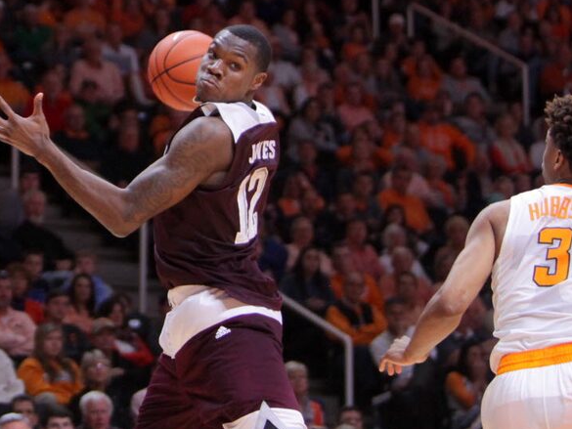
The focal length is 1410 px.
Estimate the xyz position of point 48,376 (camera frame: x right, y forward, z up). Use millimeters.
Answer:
(-1716, 10149, -1172)

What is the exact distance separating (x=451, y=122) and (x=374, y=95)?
2.94 feet

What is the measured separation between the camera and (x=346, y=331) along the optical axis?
1196cm

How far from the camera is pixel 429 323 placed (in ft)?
15.1

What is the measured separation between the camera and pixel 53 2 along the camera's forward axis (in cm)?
1431

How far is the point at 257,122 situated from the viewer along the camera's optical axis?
506 cm

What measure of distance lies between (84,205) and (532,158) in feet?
37.1

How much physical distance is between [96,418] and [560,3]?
11.2 meters

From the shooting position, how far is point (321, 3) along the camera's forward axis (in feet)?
55.5

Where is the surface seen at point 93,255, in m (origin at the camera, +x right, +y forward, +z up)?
(-1.62, 11.85, -0.35)

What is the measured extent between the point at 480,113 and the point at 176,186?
37.0 ft

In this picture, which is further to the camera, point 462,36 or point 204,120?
point 462,36

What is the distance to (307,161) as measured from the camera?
13.7 m

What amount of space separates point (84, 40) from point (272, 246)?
327 cm

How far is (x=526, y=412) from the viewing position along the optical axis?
4.31 metres

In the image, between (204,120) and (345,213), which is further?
(345,213)

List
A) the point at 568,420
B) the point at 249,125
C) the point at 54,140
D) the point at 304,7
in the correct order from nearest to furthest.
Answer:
the point at 568,420 < the point at 249,125 < the point at 54,140 < the point at 304,7

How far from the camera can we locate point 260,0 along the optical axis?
1602cm

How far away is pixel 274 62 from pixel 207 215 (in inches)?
402

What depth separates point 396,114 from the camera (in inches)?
587

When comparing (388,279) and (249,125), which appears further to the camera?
(388,279)

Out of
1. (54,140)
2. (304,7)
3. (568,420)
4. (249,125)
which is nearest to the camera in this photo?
(568,420)

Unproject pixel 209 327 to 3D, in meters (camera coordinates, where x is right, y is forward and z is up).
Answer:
(-0.27, 4.90, -0.39)
